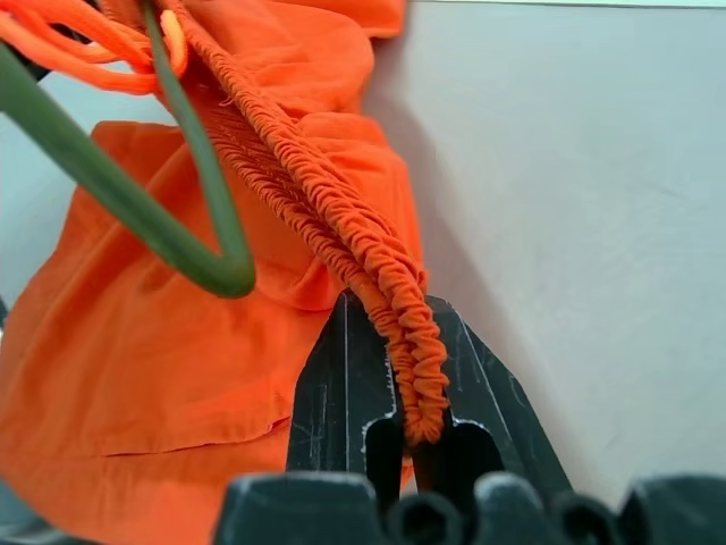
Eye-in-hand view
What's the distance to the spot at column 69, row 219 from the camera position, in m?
roughly 0.239m

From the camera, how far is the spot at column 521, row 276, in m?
roughly 0.196m

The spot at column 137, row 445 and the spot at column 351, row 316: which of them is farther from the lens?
the spot at column 137, row 445

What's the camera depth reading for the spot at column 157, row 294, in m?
roughly 0.209m

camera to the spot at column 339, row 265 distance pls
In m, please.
roughly 0.071m

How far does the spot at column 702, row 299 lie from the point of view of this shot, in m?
roughly 0.166m

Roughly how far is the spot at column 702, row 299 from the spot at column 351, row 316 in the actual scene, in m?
roughly 0.162m

